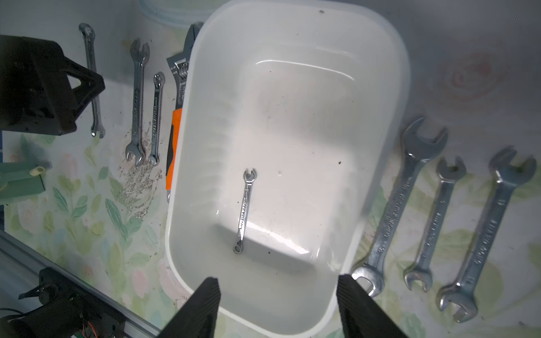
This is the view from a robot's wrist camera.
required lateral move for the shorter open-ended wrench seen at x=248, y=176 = left
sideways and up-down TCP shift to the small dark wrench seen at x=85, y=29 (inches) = left: 10.1 / up: 5.3
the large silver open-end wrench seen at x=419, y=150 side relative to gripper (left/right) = right
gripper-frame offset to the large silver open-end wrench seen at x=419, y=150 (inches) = right: 5.3 / up: 1.1 / forward: 4.1
